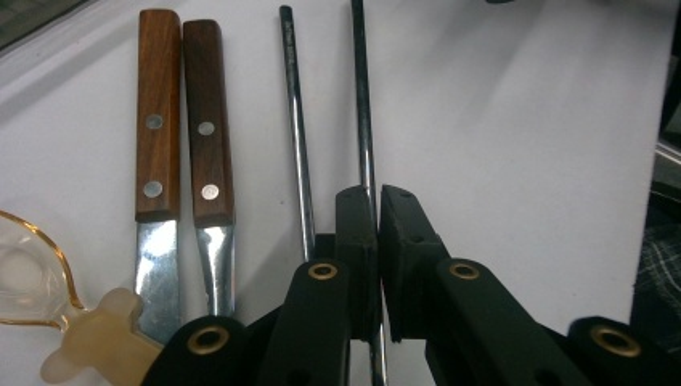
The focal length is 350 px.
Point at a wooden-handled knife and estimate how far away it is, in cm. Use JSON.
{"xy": [204, 74], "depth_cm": 14.1}
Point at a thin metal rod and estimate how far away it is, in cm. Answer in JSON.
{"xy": [299, 179], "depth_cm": 13.6}
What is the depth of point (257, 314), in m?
0.114
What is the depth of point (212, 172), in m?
0.123
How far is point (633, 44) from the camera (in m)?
0.197
